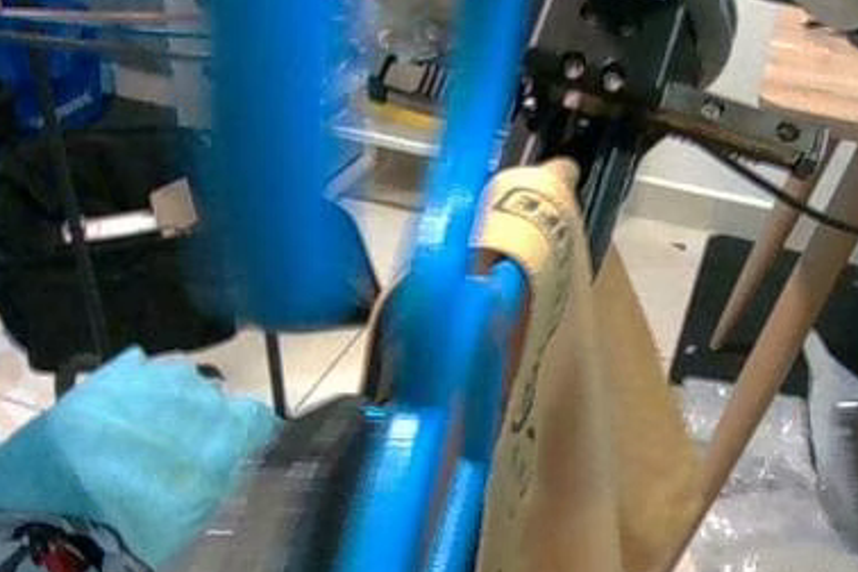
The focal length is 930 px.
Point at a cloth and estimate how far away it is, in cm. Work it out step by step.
Location: (146, 446)
Opposite edges: (96, 532), (149, 361)
Apparent size = sqrt((149 - 96)^2 + (532 - 361)^2) = 179 px
True size: about 18.4 cm
Distance = focal length * true size / apparent size = 930 * 18.4 / 179 = 95.6 cm
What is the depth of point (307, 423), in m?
0.091
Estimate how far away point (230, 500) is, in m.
0.079
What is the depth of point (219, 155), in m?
0.070
